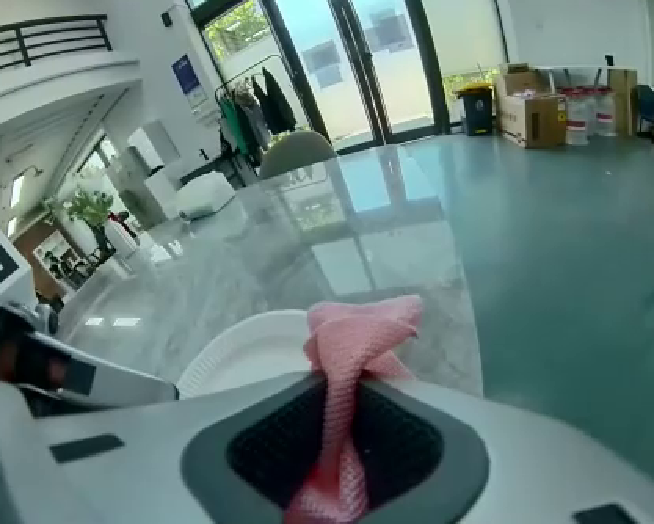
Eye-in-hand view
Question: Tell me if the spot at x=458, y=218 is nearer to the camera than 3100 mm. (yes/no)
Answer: yes

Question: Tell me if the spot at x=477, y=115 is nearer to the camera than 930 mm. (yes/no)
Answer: no

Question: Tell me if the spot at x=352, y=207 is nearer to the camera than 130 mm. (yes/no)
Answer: no

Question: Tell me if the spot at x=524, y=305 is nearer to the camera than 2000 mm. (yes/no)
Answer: yes

